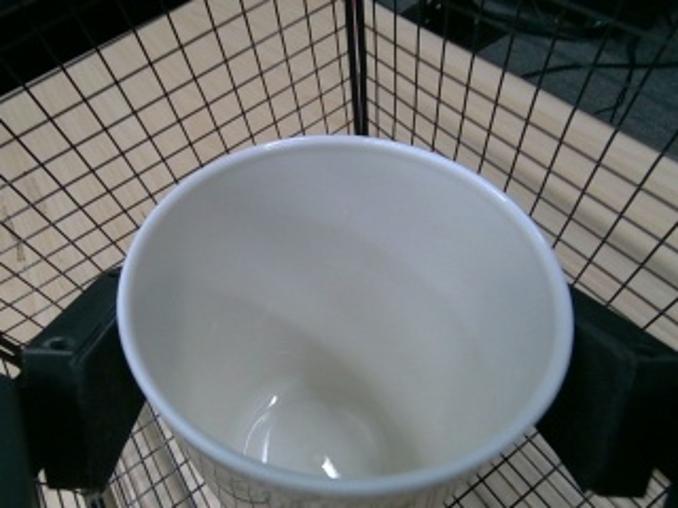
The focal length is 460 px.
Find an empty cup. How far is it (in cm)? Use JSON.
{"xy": [340, 318], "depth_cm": 11.5}
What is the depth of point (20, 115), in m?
0.394
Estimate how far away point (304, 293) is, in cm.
10.9
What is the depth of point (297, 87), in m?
0.341
